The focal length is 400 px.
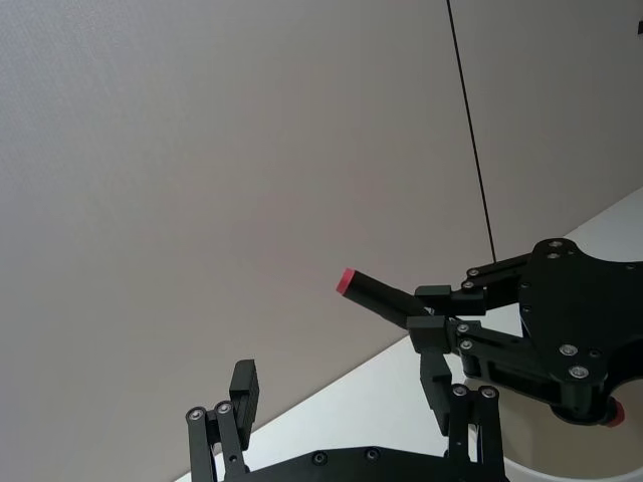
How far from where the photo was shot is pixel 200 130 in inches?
12.72

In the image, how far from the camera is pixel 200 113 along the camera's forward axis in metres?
0.321

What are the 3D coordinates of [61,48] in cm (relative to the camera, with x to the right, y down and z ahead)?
(-18.2, -13.0, 27.4)

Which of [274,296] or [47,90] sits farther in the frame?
[274,296]

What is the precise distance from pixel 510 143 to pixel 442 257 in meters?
0.176

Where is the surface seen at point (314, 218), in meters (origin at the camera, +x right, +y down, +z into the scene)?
(-0.008, -0.016, 0.384)

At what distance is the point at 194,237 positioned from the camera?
1.092ft

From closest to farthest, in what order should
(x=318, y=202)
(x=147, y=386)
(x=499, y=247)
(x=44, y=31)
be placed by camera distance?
(x=44, y=31)
(x=147, y=386)
(x=318, y=202)
(x=499, y=247)

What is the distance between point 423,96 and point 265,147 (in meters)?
0.189

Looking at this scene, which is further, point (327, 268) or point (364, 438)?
point (327, 268)

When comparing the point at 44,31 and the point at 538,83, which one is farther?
the point at 538,83

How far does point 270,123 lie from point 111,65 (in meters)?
0.128

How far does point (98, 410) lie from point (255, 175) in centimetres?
23.1

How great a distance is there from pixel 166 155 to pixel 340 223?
0.567 ft

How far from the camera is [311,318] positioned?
0.398 metres

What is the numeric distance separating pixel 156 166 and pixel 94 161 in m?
0.043

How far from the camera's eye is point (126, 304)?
0.315 metres

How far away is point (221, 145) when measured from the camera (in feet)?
1.091

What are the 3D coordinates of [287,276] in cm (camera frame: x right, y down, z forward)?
(-3.4, 4.0, 37.8)

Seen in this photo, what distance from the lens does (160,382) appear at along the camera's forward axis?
33.6 cm

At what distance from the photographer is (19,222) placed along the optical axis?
0.904 ft

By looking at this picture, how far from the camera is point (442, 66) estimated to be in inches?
16.95

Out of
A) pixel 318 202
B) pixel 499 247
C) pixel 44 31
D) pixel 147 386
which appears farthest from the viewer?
pixel 499 247
